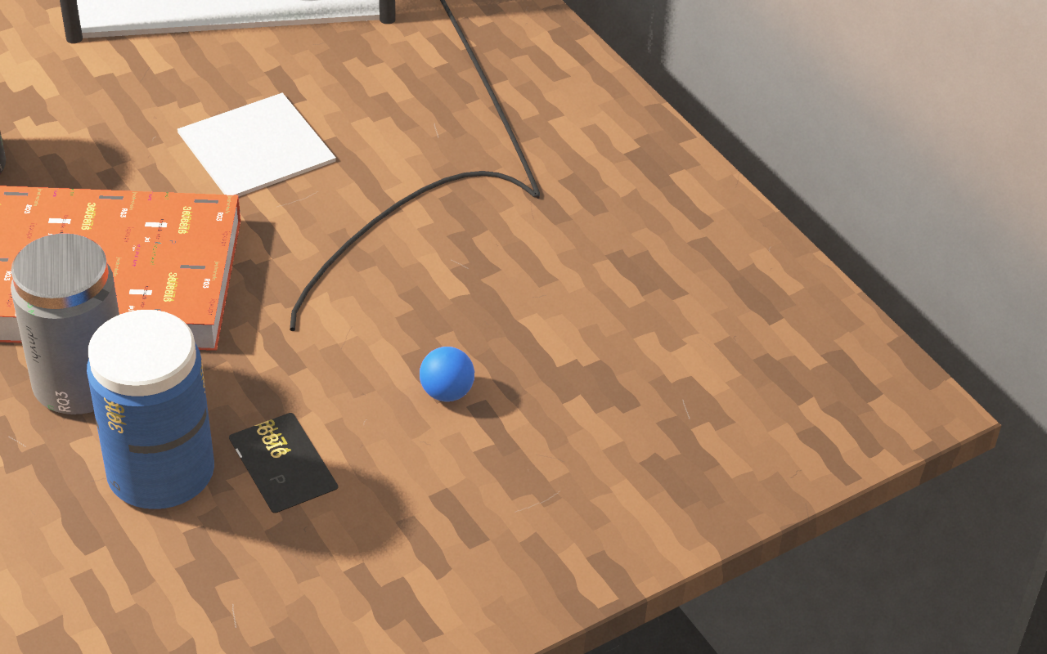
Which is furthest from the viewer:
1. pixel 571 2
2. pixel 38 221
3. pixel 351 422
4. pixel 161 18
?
pixel 571 2

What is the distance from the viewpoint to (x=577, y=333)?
1.607m

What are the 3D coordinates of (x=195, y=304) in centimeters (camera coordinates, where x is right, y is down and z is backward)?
(-25.9, -1.8, -157.5)

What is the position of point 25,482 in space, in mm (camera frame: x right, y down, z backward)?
(-371, 116, -1481)

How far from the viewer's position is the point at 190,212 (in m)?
1.651

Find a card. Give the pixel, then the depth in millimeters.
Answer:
[283,463], 1500 millimeters

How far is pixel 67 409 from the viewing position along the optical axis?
59.76 inches

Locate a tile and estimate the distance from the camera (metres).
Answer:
(256,145), 1.751 metres

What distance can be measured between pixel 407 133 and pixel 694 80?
1.065ft

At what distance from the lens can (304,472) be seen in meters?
1.495

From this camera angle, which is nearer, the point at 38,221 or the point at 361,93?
the point at 38,221

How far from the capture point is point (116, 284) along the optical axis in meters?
1.589

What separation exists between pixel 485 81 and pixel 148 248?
14.79 inches

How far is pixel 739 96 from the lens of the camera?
188.1 cm

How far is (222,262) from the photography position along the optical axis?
160.9 cm

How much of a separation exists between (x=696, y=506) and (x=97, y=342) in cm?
45.4

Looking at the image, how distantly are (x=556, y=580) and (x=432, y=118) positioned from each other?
0.526 metres

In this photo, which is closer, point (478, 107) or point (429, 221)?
point (429, 221)

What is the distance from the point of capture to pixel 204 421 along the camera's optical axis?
1437 millimetres
